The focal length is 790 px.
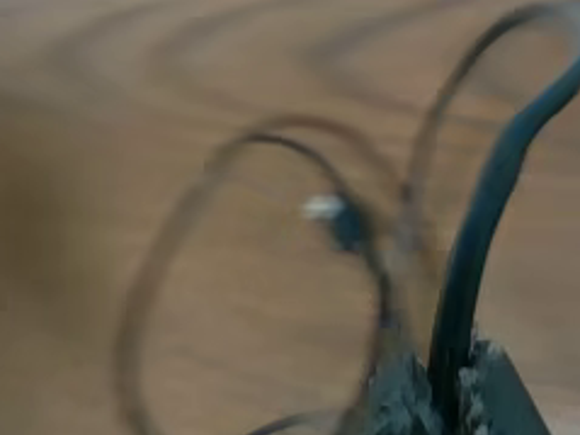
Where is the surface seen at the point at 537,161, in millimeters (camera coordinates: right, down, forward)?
(122, -27, 376)

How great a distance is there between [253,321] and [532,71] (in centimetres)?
20.1

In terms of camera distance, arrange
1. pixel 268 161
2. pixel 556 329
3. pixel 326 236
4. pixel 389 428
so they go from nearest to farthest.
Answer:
pixel 389 428
pixel 556 329
pixel 326 236
pixel 268 161

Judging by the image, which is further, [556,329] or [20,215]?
[20,215]

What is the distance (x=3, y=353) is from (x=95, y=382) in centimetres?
7.8

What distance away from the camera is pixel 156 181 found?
49.8 centimetres

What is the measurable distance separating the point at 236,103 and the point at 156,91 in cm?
6.2

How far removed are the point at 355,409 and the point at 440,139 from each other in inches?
5.65

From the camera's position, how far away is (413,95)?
0.418m

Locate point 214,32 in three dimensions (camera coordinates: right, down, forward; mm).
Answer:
(-45, -115, 496)

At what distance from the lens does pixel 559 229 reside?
14.41 inches

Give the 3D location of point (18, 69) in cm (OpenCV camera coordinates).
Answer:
(-18.5, -10.4, 57.9)

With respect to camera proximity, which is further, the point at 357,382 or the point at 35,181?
the point at 35,181

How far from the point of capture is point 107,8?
54.6 centimetres

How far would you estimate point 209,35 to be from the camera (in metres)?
0.497

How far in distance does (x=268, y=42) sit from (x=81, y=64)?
0.145 m

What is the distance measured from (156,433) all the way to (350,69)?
229 mm

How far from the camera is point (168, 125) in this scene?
50.1cm

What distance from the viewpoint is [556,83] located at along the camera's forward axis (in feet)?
1.237

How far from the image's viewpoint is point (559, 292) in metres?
0.362

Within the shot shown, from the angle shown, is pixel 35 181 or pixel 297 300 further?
pixel 35 181

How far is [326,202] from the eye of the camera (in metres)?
0.435

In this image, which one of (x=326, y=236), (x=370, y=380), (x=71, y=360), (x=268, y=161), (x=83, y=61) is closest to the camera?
(x=370, y=380)
